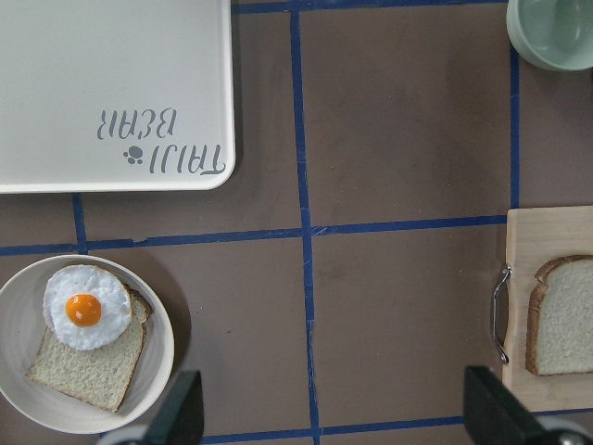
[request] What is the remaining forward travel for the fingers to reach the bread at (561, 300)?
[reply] 30.7 centimeters
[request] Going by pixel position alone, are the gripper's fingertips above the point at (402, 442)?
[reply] yes
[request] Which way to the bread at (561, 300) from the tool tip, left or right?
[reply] right
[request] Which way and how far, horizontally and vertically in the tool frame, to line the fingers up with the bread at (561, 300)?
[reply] right by 27.7 centimeters; down by 5.7 centimeters
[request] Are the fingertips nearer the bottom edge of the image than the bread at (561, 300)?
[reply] yes
